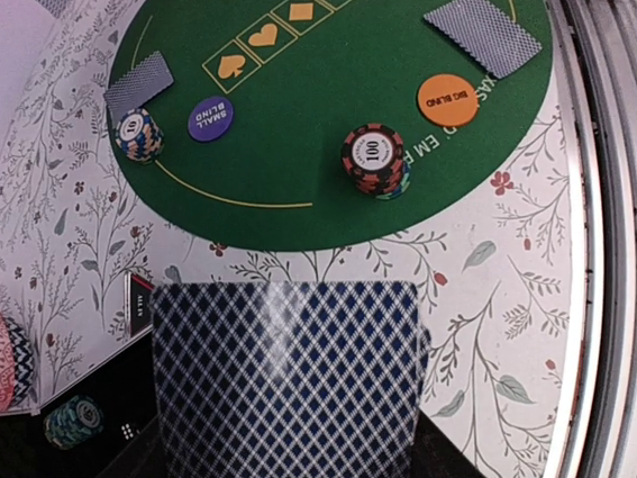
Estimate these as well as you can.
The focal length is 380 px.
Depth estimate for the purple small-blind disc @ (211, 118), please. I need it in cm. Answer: I'd say 33.5 cm.
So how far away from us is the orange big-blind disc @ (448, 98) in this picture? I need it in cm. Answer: I'd estimate 27.3 cm.
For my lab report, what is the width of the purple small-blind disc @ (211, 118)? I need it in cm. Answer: Approximately 4.7 cm.
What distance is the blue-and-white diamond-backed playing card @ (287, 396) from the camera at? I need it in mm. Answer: 77 mm.
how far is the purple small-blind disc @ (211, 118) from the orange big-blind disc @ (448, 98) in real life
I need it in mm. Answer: About 207 mm, straight-line.
